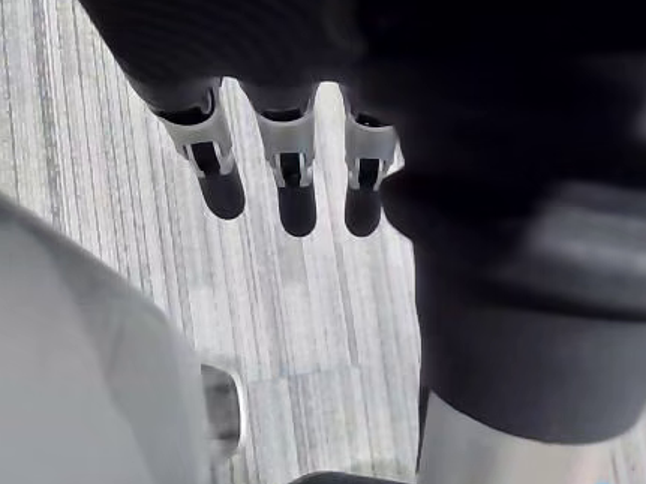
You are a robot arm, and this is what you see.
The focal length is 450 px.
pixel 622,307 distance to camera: 2.2 in.
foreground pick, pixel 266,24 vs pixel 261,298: Pixel 266,24.
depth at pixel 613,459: 26.8 in.
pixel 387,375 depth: 21.9 in.
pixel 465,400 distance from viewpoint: 2.7 in.
